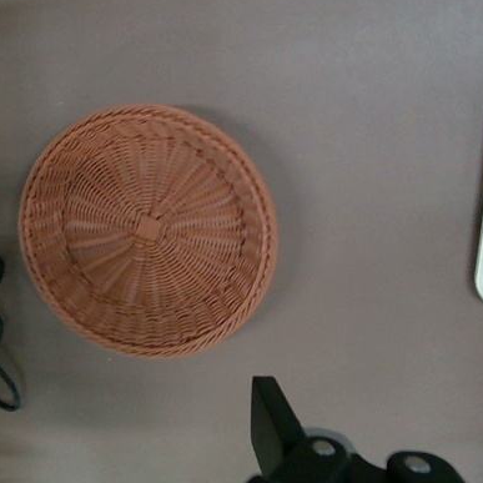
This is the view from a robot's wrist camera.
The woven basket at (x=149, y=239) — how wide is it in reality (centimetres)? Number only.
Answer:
28.5
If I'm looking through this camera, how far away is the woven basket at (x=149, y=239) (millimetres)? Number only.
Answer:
574
